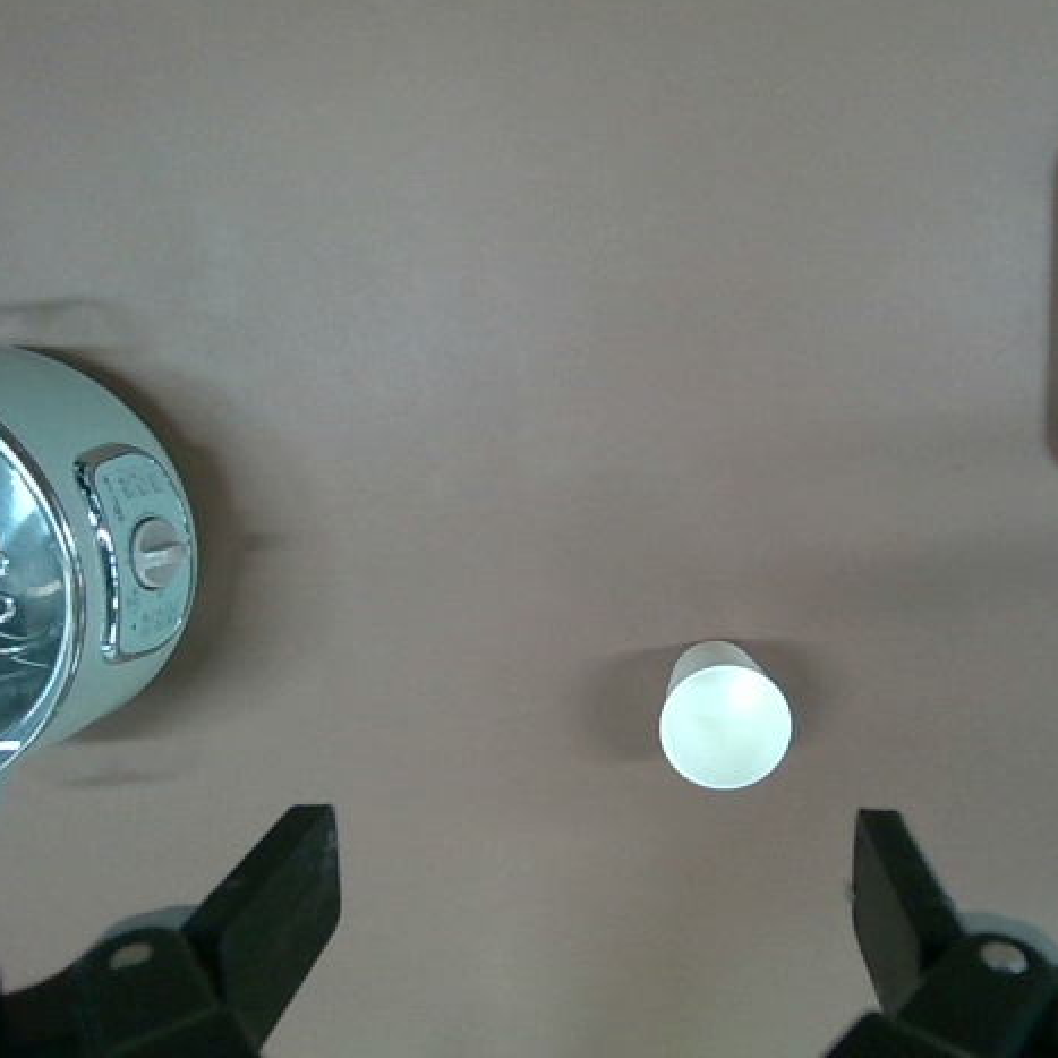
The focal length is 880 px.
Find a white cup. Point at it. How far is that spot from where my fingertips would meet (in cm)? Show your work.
Where the fingertips would meet: pixel (595, 856), depth ≈ 16.4 cm
White cup: pixel (726, 723), depth ≈ 50.7 cm
Forward = object depth - fingertip depth = 50.7 - 16.4 = 34.3 cm
Right of the fingertips ≈ 5.4 cm
Down from the fingertips ≈ 5.3 cm
Total distance = √(forward² + right² + down²) = √(34.3² + 5.4² + 5.3²) = 35.1 cm
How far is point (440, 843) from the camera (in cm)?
61.4
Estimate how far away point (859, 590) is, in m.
0.586
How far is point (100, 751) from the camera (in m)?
0.600
